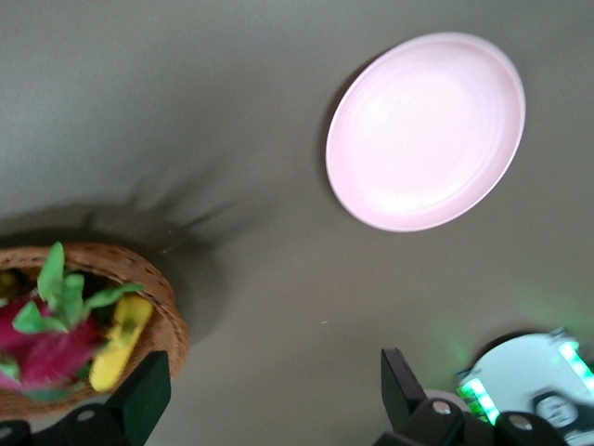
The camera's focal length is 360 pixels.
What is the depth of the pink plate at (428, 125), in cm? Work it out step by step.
Physical span ≈ 20.1 cm
Edge pixels: (348, 209), (503, 54)
Span in pixels = √((503 − 348)² + (209 − 54)²) = 219 px
Distance from the camera = focal length × physical span / span in pixels = 360 × 20.1 / 219 = 33.0 cm
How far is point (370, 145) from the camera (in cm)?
36.4
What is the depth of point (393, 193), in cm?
39.6
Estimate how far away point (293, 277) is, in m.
0.458
